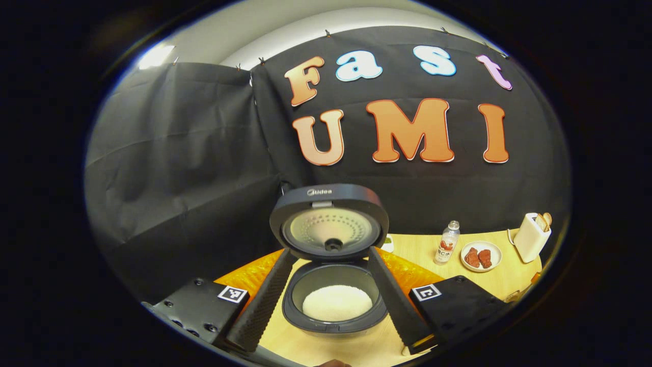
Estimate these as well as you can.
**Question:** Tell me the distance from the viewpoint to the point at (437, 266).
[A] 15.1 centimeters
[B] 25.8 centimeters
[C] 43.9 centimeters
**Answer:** C

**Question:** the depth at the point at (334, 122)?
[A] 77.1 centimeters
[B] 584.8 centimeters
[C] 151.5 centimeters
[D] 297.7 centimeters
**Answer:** A

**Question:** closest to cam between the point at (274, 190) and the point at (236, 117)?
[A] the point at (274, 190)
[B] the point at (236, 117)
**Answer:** B

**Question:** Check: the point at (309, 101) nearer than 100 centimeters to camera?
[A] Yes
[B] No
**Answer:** A

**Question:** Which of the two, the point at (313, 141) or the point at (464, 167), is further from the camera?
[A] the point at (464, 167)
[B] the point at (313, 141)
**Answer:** B

